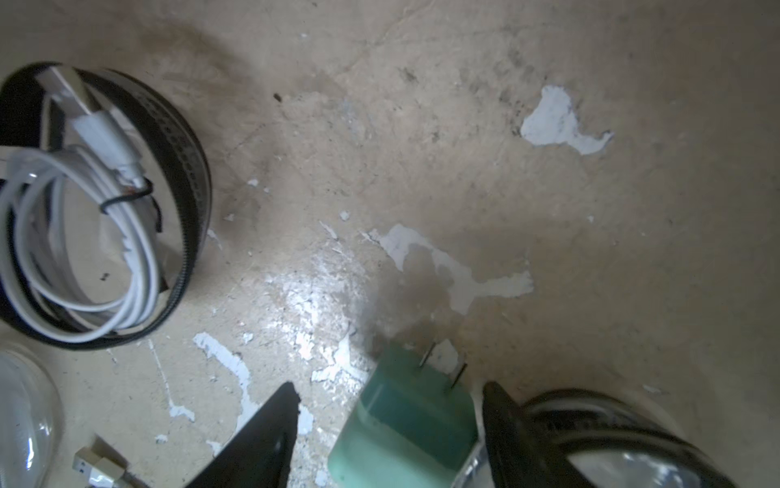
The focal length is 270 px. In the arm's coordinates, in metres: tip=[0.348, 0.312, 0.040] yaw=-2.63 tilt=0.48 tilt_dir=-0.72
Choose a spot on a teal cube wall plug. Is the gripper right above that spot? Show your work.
Teal cube wall plug: pixel (404, 427)
Going straight down, the gripper lands at: (390, 399)
Offset right in the image: about 0.005 m
Offset up in the image: about -0.009 m
Image right, in the arm's axes = (cos(yaw), sin(yaw)) = (cos(-2.63), sin(-2.63)) = (-0.872, -0.490)
Image up, in the arm's axes = (-sin(yaw), cos(yaw)) = (0.490, -0.872)
Move = offset right * image right + offset up * image up = 0.005 * (-0.872, -0.490) + (-0.009) * (0.490, -0.872) = (-0.009, 0.005) m
Target = tip + move = (0.348, 0.312) + (-0.009, 0.005) = (0.339, 0.317) m
Distance to move = sqrt((-0.009)^2 + 0.005^2) = 0.010 m
Lined up (within 0.02 m)? 0.010 < 0.02, so yes
